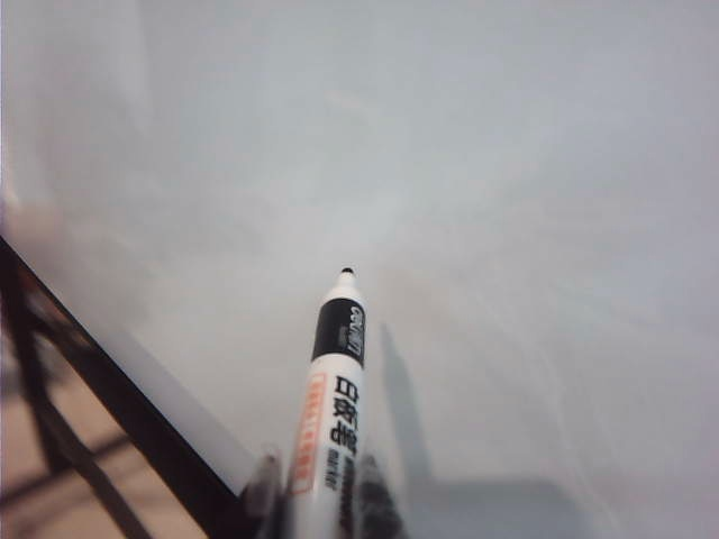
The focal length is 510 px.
Question: Less than 170 millimetres between the lens and the spot at <321, 518>? Write 1 for yes and 0 for no.
Answer: 1

